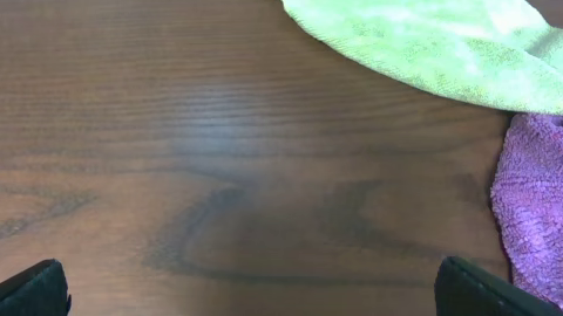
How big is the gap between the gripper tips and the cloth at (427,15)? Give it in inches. approximately 8.7 inches
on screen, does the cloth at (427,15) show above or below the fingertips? above
